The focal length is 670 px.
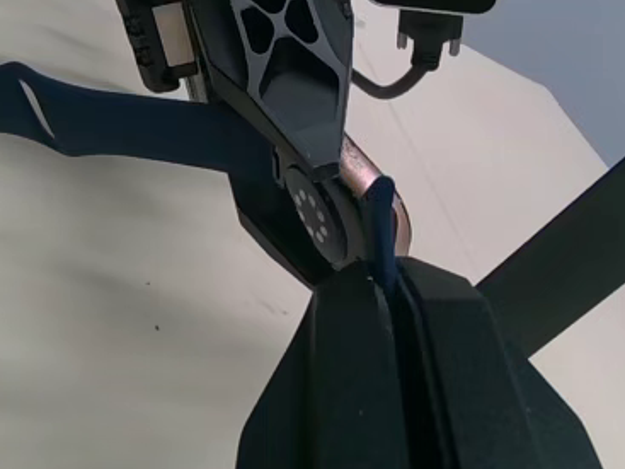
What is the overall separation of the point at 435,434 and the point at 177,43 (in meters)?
0.128

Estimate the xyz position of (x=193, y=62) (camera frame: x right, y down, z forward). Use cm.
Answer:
(-3.0, -4.3, 16.4)

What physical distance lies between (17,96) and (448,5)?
121 mm

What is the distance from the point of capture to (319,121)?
0.117 m

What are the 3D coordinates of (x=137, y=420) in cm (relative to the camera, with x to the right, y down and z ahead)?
(-5.5, 5.8, 21.0)

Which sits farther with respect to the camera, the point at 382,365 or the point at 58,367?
the point at 58,367

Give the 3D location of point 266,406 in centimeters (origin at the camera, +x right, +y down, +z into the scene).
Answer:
(-0.5, 1.8, 7.1)

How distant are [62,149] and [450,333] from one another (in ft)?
0.358

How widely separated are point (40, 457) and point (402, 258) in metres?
0.141

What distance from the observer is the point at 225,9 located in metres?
0.125

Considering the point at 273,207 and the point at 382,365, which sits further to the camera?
the point at 273,207

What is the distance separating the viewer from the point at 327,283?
82 mm

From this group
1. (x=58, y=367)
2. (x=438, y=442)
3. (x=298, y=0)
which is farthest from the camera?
(x=58, y=367)

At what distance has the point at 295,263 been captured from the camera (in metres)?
0.166

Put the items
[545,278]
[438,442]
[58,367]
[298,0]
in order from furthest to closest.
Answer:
[545,278] → [58,367] → [298,0] → [438,442]

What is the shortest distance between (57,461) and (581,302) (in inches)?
7.93

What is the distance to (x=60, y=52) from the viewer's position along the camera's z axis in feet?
1.040

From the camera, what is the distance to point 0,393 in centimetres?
19.1

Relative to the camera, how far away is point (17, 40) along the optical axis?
0.304 metres

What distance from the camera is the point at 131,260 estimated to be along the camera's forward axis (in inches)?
10.04

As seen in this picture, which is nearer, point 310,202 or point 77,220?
point 310,202

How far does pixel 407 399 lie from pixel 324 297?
15 millimetres

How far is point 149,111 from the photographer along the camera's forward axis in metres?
0.138
